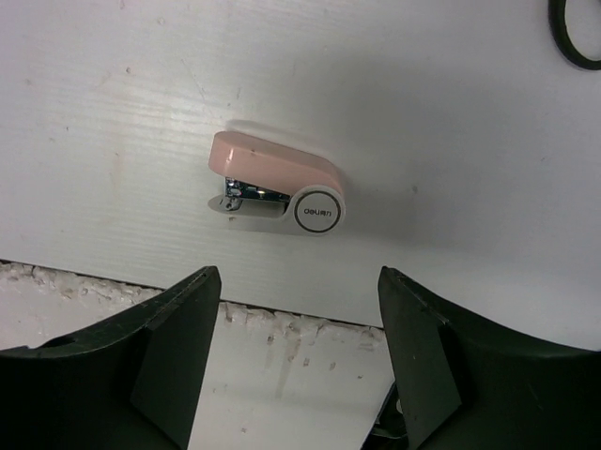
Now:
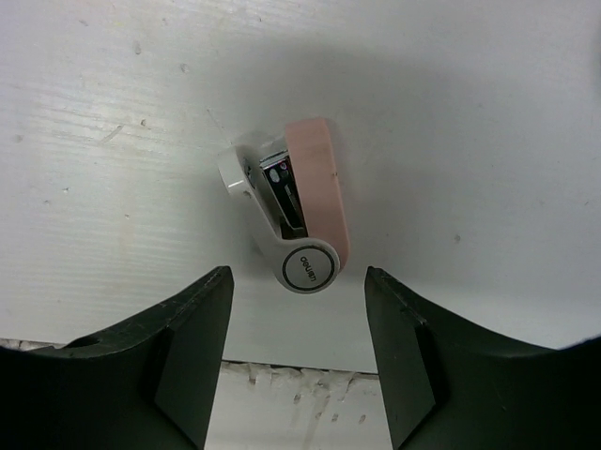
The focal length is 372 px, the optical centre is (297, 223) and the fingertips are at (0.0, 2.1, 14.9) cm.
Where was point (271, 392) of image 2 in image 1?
[246, 331]
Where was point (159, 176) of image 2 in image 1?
[142, 119]
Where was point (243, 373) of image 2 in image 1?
[221, 311]
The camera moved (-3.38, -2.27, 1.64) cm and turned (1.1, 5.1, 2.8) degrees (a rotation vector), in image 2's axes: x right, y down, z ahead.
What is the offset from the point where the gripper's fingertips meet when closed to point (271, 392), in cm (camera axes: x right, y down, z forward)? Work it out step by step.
Same point in image 1: (246, 331)
Lens distortion: small
With the camera's turn undone = (246, 331) rotated by (-1.1, -5.1, -2.8) degrees = (217, 344)
Disparity in x = 217 - 271 = -54 px
Pixels from centre = 217 - 297 = -80 px
Depth = (focal length * move right - pixels from centre * move ahead) / disparity = (372 * (-3.38) - (-80) * 1.64) / (-54) = (-1257.36 - (-131.2)) / (-54) = -1126.16 / (-54) = 20.9 cm
Right of the camera = (x - centre x) * depth / focal length = (271 - 297) * 20.9 / 372 = -1.5 cm
Down from the camera = (y - centre y) * depth / focal length = (392 - 223) * 20.9 / 372 = 9.5 cm
From the fingertips = (right, down, depth) - fingertips = (-1.5, 9.5, 20.9) - (0.0, 2.1, 14.9) = (-1.5, 7.4, 6.0) cm
Between the fingers? no
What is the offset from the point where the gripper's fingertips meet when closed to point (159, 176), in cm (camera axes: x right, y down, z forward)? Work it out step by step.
Same point in image 1: (142, 119)
Lens distortion: small
With the camera's turn undone = (142, 119) rotated by (-1.1, -5.1, -2.8) degrees = (97, 131)
Disparity in x = 97 - 159 = -62 px
Pixels from centre = 97 - 297 = -200 px
Depth = (focal length * move right - pixels from centre * move ahead) / disparity = (372 * (-3.38) - (-200) * 1.64) / (-62) = (-1257.36 - (-328)) / (-62) = -929.36 / (-62) = 15.0 cm
Right of the camera = (x - centre x) * depth / focal length = (159 - 297) * 15.0 / 372 = -5.6 cm
Down from the camera = (y - centre y) * depth / focal length = (176 - 223) * 15.0 / 372 = -1.9 cm
From the fingertips = (right, down, depth) - fingertips = (-5.6, -1.9, 15.0) - (0.0, 2.1, 14.9) = (-5.6, -4.0, 0.1) cm
Between the fingers? no
